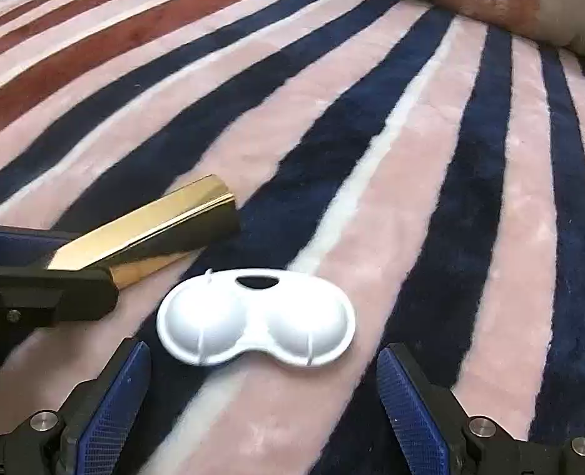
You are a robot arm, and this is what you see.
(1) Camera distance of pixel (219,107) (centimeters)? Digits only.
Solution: 20.3
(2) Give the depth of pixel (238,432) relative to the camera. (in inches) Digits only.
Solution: 4.1
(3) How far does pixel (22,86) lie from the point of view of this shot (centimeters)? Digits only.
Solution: 22.3
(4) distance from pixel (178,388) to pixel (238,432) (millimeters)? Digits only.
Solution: 24
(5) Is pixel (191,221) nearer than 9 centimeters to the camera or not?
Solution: No.
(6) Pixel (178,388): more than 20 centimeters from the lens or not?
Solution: No.
